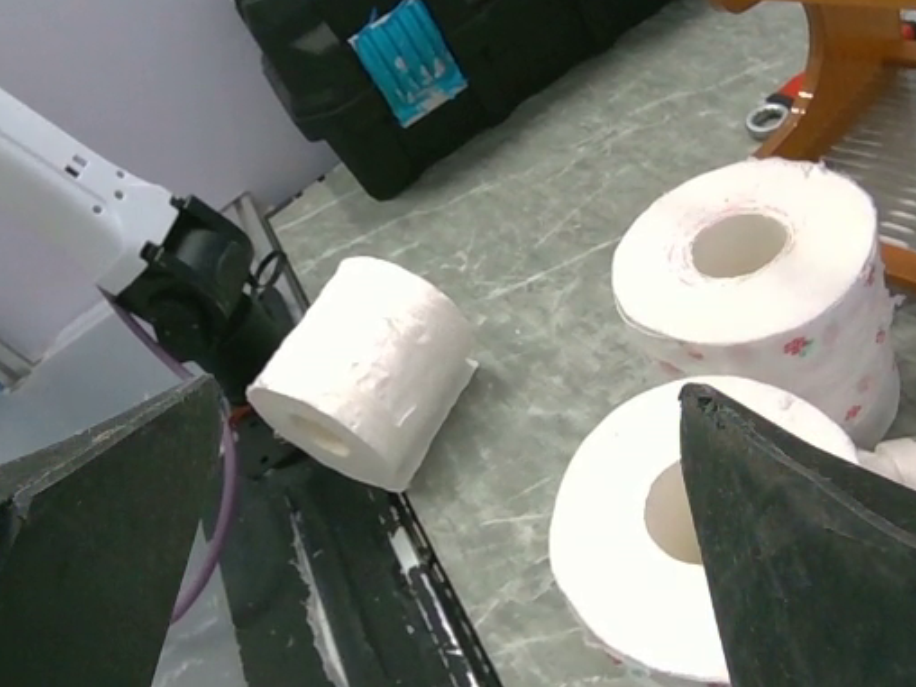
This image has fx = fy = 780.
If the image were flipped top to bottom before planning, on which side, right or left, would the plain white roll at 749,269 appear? Right
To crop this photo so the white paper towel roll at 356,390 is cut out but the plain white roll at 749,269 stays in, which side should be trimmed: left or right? Left
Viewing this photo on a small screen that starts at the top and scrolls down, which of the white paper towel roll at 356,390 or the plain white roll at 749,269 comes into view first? The plain white roll
